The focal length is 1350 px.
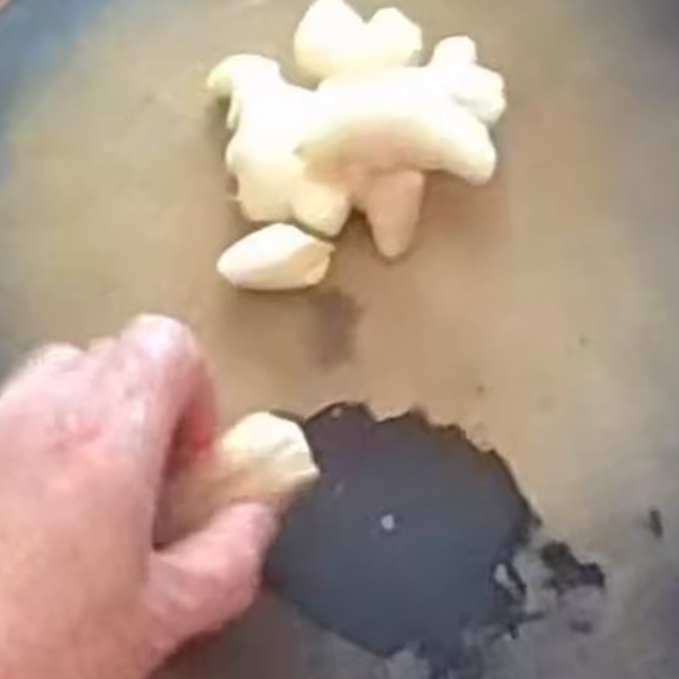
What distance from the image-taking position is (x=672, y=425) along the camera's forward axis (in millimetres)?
427

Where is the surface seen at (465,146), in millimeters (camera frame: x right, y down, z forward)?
(40, -62, 434)

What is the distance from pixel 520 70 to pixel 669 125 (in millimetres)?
57

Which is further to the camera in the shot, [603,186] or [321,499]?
[603,186]

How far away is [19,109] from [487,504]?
22.5 cm

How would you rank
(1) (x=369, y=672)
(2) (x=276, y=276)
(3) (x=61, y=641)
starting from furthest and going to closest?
(2) (x=276, y=276)
(1) (x=369, y=672)
(3) (x=61, y=641)

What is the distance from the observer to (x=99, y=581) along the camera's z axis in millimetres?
322

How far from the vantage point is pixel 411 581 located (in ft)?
1.335

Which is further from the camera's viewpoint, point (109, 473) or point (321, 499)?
point (321, 499)

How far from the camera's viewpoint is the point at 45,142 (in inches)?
19.09

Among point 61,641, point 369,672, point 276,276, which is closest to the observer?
point 61,641

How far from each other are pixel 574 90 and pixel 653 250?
73mm

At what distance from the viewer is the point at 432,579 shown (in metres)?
0.407

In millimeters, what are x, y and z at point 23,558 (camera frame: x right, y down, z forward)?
(-74, 51, 316)

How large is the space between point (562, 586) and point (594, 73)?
0.193m

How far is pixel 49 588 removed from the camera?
31.6 centimetres

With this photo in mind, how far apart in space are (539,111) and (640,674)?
201 mm

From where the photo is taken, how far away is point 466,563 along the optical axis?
1.339ft

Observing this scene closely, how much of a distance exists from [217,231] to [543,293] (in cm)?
11.2

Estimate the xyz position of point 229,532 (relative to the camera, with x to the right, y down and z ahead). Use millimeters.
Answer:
(-29, 51, 362)

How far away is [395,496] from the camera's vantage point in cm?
41.9

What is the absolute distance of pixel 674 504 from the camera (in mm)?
416

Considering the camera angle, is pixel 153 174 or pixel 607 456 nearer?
pixel 607 456
